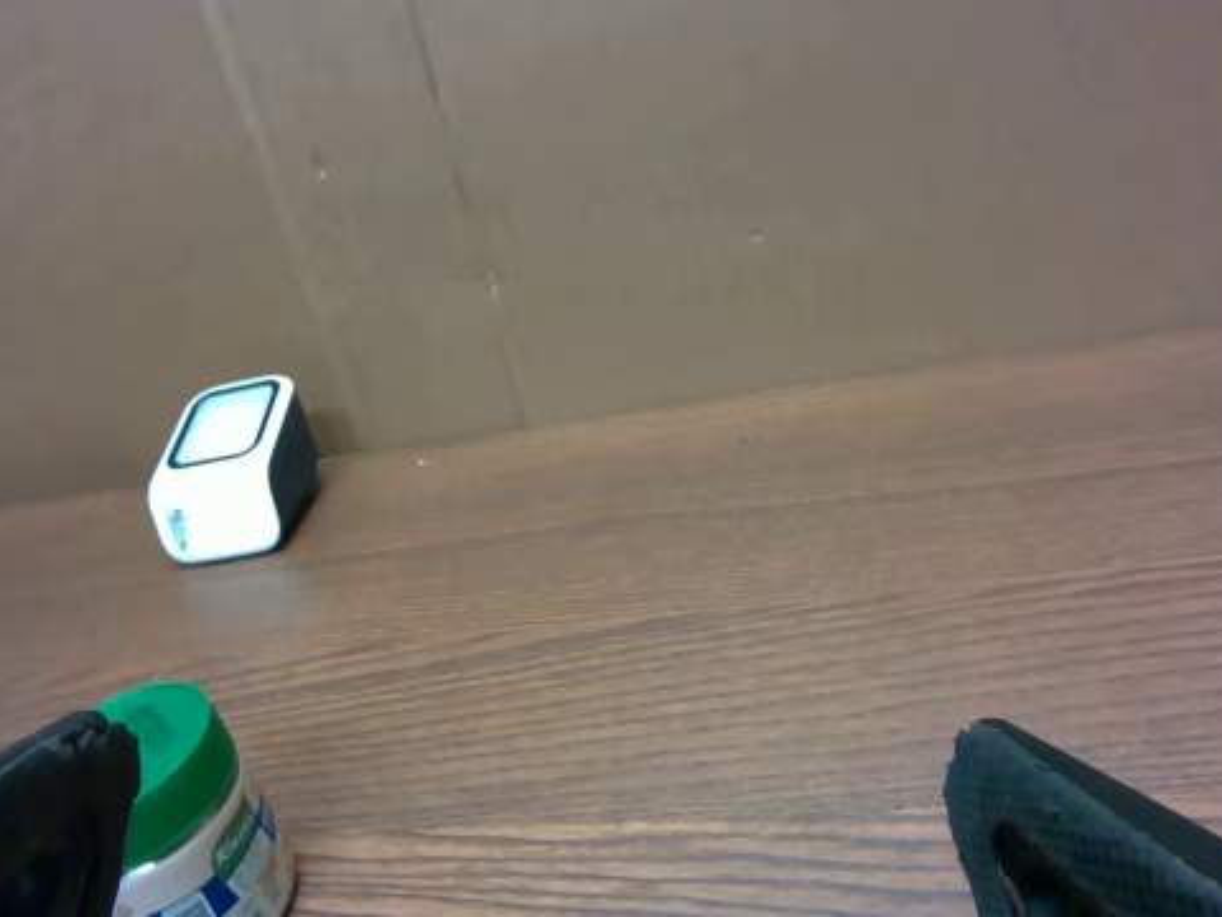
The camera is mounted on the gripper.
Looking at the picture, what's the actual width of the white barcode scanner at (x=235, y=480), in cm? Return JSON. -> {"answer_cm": 11.8}
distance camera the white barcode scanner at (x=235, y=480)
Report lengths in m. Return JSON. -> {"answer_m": 0.550}
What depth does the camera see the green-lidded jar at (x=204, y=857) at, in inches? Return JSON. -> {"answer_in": 10.4}
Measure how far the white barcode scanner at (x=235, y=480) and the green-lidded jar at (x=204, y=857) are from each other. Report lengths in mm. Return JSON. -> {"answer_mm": 323}
